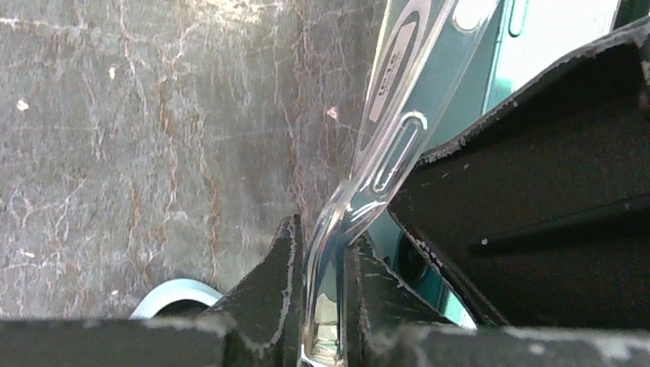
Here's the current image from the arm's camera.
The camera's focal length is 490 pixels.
how far is the surface at (125, 63) from the surface at (277, 272) in real life
Answer: about 3.4 inches
From the camera's point of view, which is nearer: the surface at (607, 181) or the surface at (113, 141)?
Answer: the surface at (607, 181)
Which lies at the greater depth: the surface at (125, 63) or the surface at (277, 272)?
Answer: the surface at (125, 63)
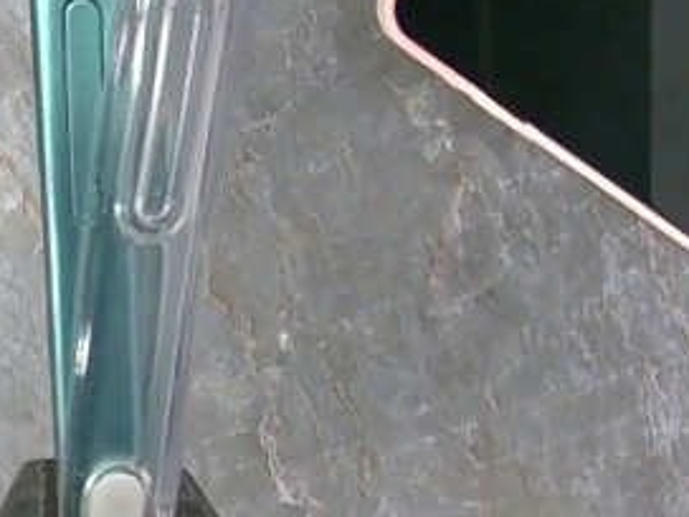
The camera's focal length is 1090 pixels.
how far is the surface at (657, 224) from the surface at (538, 305) in real life
Answer: about 1.8 inches
